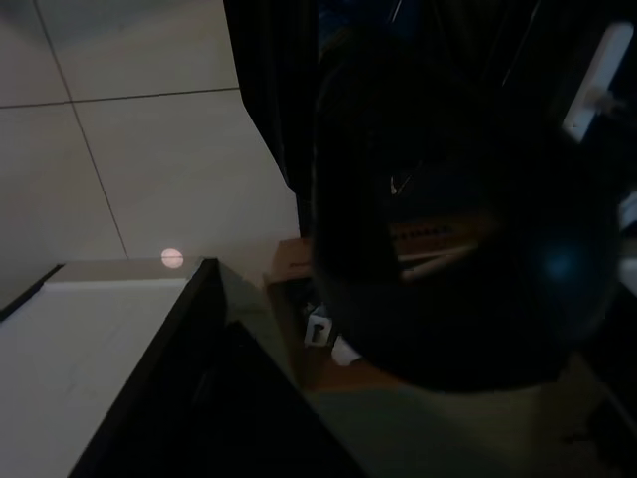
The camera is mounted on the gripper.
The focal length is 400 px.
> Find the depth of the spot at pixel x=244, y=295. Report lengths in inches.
Depth: 32.8 inches.
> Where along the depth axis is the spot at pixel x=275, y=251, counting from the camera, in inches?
That's 31.2 inches.
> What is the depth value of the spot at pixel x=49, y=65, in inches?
It's about 25.5 inches away.
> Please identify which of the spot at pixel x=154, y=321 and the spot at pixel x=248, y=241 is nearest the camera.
The spot at pixel x=154, y=321, I think.
